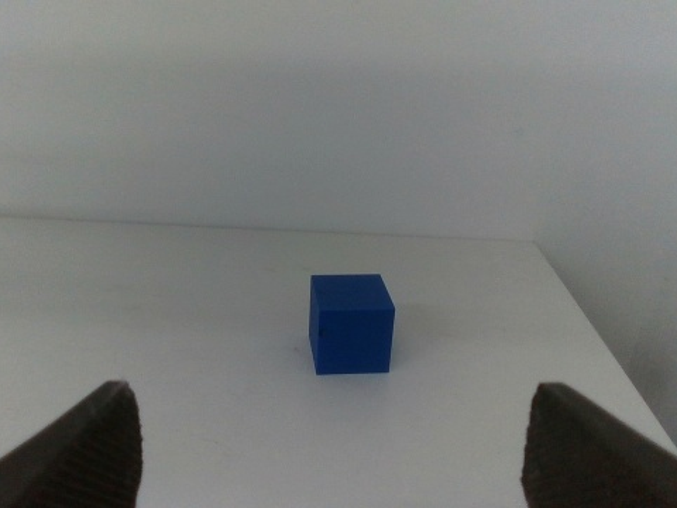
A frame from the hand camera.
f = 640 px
Operator: camera to the blue cube at (351, 323) distance pls
[inches]
Robot: 16.3 in from the camera.
Operator: How far from the camera would you say point (26, 112) is (inches)?
Robot: 24.3 in.
Operator: How far is point (333, 466) from where the picture was taken (inches)?
Robot: 13.8 in.
Operator: farther from camera: point (453, 383) than point (160, 65)?
Robot: no
Operator: What's the z-distance of point (467, 172) from the camera (inches)?
Robot: Point (467, 172) sits about 25.2 in away.
Operator: Now find how far the blue cube at (351, 323) is from point (28, 230). [inches]
Robot: Around 15.6 in.
Operator: how far is it point (160, 65) to point (26, 112)
[inches]
Robot: I get 5.8 in.
